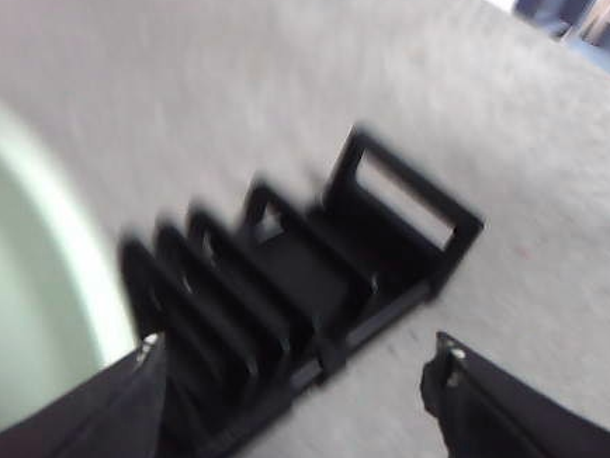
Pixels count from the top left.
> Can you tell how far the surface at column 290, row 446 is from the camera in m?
0.371 m
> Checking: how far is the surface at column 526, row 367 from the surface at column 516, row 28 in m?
0.629 m
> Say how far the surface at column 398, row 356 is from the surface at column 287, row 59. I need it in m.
0.387 m
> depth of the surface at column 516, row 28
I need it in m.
0.927 m
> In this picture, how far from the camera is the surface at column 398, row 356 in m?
0.433 m
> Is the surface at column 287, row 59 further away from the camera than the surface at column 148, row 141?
yes
